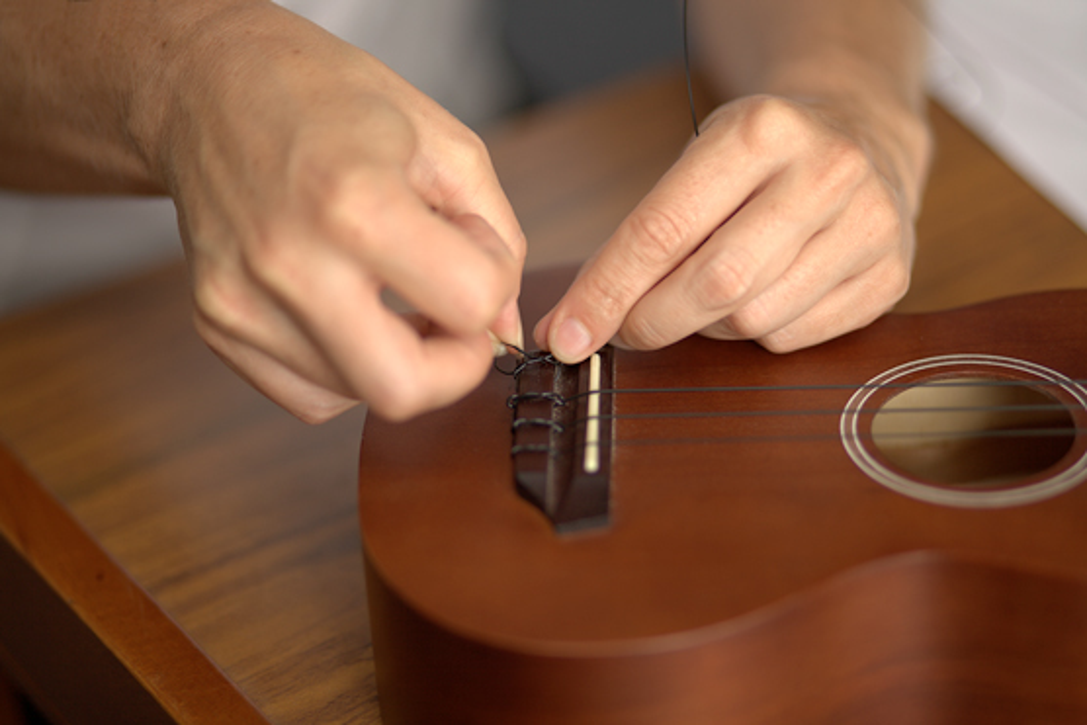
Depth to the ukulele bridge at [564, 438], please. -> 39.9 centimeters.
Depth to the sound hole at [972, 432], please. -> 42.3 centimeters.
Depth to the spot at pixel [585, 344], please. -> 41.7 centimeters.
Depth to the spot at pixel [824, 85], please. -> 50.7 centimeters.
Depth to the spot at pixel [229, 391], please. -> 50.3 centimeters.
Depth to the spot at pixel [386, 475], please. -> 38.7 centimeters.
